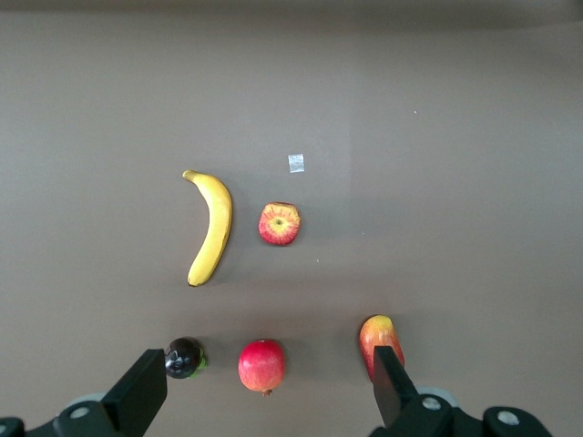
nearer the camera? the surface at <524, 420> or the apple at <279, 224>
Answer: The surface at <524, 420>, I think.
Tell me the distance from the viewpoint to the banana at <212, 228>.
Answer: Approximately 56.7 cm.
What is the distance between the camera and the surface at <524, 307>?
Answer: 60.6 cm or so.
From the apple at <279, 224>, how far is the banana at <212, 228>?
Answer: About 11.2 cm.
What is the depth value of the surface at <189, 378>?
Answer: Looks like 61.2 cm.
